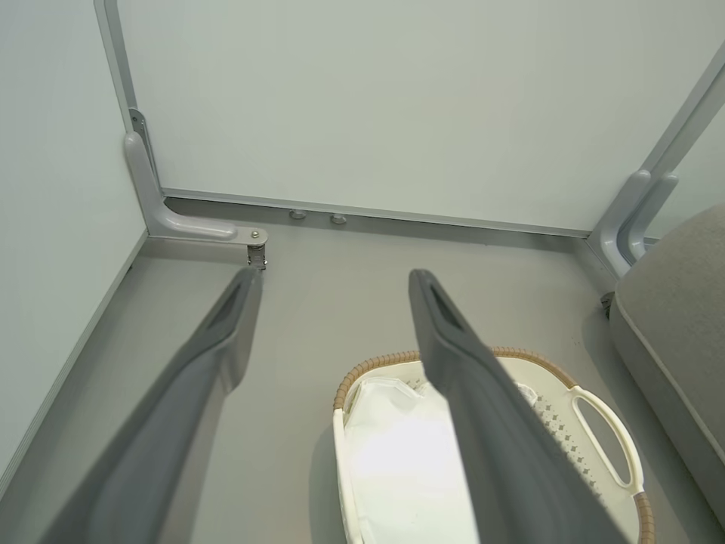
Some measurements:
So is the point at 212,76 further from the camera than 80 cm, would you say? no
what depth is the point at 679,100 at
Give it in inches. 26.0 in
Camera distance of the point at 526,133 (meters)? 0.677 m
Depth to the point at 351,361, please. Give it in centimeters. 59.1 cm
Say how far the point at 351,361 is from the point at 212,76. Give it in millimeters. 507 mm
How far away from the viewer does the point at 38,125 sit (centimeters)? 32.0 cm
